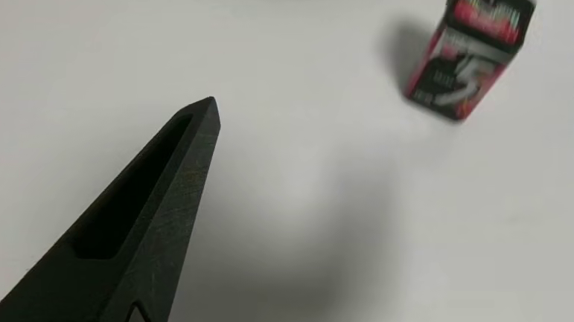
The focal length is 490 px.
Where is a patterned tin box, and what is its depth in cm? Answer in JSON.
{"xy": [470, 46], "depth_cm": 23.9}
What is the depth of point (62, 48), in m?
0.262
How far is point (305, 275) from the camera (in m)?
0.226
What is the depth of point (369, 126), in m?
0.277
